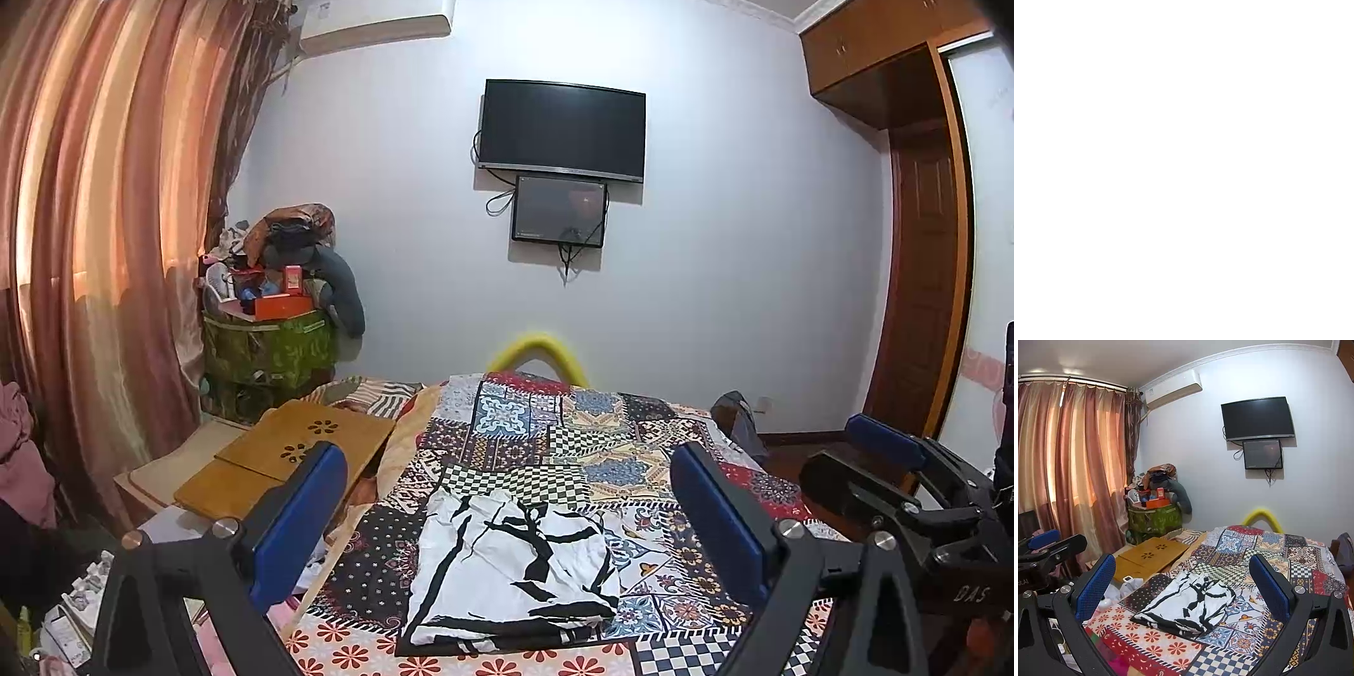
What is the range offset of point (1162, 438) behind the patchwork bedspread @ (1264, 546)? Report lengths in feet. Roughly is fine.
about 4 feet

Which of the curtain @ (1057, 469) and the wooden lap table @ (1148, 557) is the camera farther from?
the curtain

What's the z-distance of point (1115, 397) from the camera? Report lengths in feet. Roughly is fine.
about 6 feet

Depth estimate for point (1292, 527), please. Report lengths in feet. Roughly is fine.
about 5 feet

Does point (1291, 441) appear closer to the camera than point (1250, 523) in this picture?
yes

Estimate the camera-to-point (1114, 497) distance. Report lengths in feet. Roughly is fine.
about 6 feet

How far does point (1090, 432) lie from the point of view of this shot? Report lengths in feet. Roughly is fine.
about 5 feet

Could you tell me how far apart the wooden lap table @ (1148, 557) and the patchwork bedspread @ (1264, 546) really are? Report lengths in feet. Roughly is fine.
about 2 feet

